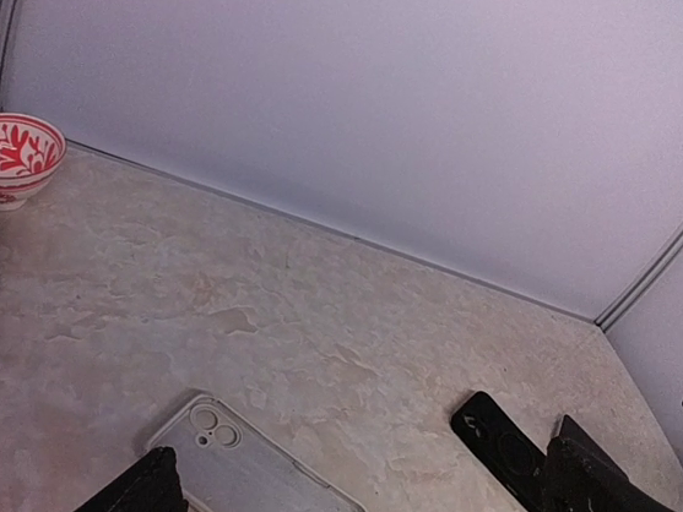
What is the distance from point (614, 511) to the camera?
0.060m

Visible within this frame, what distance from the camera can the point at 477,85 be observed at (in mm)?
504

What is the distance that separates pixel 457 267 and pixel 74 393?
1.933 feet

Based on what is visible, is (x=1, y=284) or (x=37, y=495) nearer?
(x=37, y=495)

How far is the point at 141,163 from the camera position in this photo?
0.508 metres

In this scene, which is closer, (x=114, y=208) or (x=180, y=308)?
(x=180, y=308)

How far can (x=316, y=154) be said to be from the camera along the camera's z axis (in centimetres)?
54.0

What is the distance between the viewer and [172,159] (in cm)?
51.2

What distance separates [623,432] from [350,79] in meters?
0.647

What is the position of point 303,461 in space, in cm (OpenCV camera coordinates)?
(-2.9, 15.1, 29.4)

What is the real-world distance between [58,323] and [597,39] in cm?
68.8

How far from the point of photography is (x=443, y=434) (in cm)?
37.9

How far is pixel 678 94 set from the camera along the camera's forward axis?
53.0cm

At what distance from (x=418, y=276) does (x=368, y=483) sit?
33.2cm

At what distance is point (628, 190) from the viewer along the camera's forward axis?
0.643 metres

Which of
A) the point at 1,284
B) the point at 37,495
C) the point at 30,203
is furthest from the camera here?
the point at 30,203

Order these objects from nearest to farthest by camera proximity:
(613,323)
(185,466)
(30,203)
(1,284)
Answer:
1. (185,466)
2. (1,284)
3. (30,203)
4. (613,323)

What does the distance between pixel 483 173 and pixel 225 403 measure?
0.471 metres

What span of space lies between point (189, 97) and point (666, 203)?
84.5 cm

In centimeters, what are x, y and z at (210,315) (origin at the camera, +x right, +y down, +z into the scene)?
(-11.3, 5.1, 35.9)

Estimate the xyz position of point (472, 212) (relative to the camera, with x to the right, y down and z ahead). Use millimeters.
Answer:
(197, -66, 628)

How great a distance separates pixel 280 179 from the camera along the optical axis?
0.553m

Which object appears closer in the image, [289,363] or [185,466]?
[185,466]
